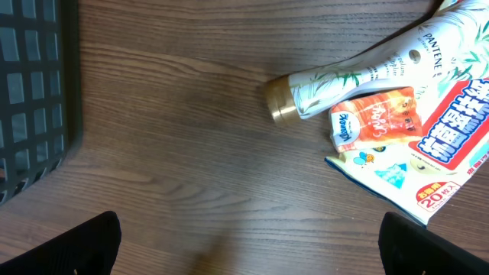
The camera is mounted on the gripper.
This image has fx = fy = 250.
Is the packet at (376, 121) more than 2 centimetres wide from edge to edge?
Yep.
Please state how far the packet at (376, 121) has to travel left/right, up/down and forward/back, in directions relative to the camera, to get to the white Pantene tube at (413, 61).
Right 1 centimetre; up 5 centimetres; back 3 centimetres.
